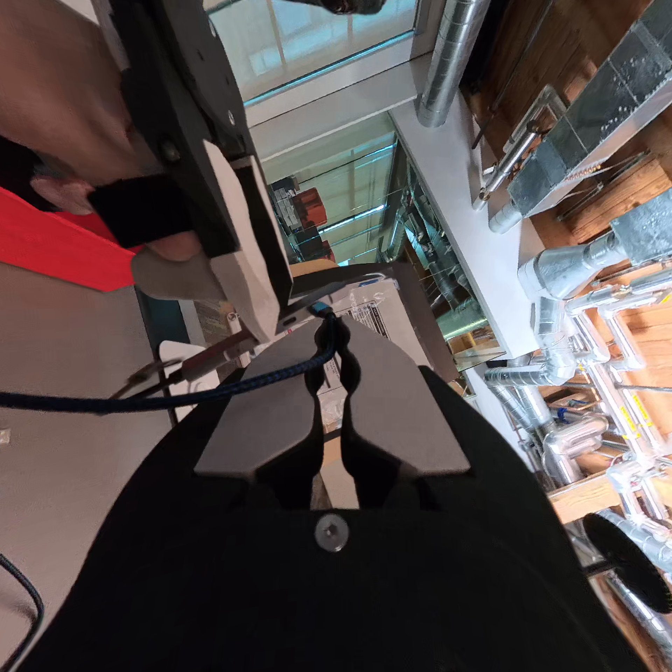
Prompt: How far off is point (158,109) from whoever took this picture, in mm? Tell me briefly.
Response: The distance between the lens and point (158,109) is 89 millimetres.

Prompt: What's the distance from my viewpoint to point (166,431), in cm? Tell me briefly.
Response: The distance from the camera to point (166,431) is 41.5 centimetres.

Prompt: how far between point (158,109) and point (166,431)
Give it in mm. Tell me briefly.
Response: distance from point (158,109) to point (166,431) is roughly 434 millimetres

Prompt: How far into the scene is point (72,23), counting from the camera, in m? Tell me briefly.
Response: The range from the camera to point (72,23) is 0.096 metres.

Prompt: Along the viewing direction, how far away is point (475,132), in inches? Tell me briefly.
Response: Measured from the camera, point (475,132) is 116.8 inches away.

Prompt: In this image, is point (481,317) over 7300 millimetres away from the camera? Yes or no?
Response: no

